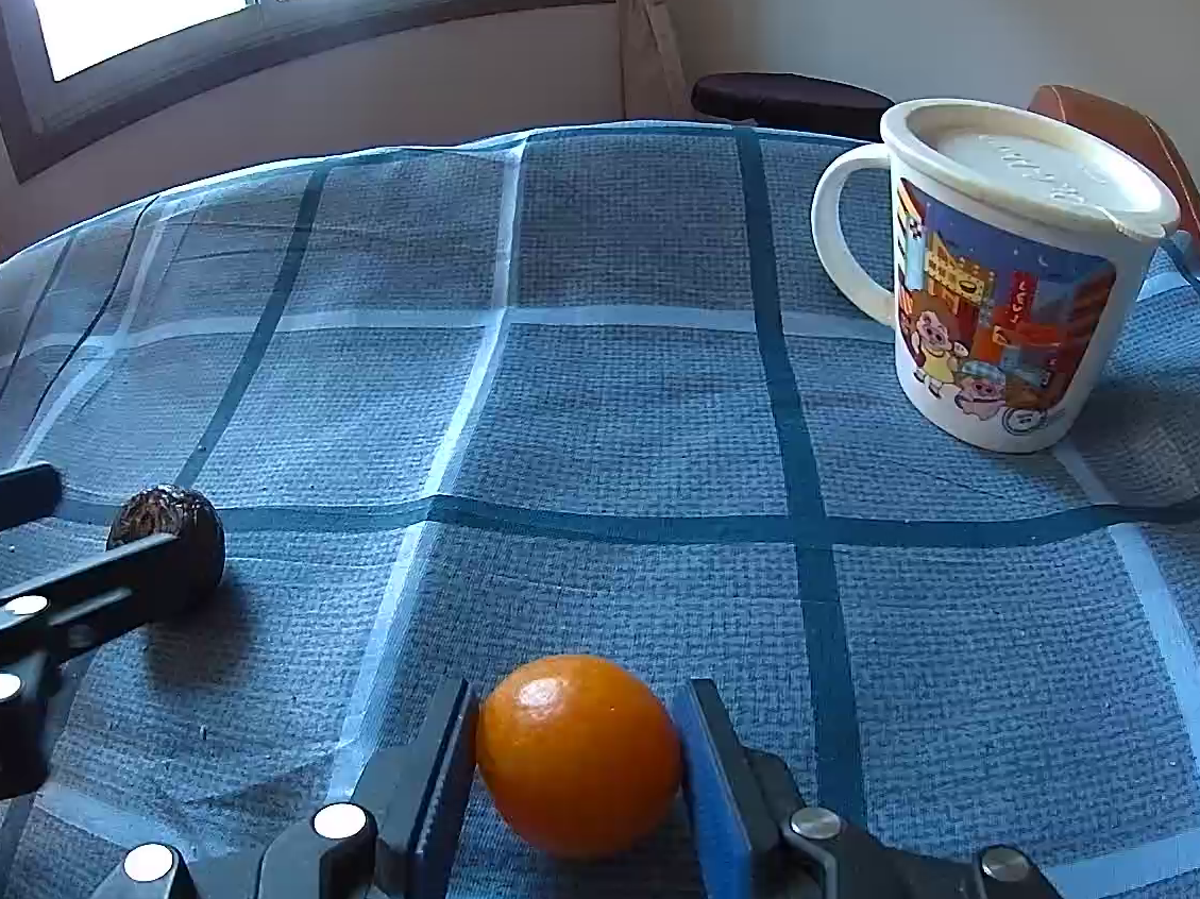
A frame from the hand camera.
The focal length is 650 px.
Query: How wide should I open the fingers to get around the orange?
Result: Just about 3.3 centimetres.
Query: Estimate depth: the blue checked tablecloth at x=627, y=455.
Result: Maybe 19.2 centimetres.
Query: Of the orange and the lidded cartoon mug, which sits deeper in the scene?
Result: The more distant is the lidded cartoon mug.
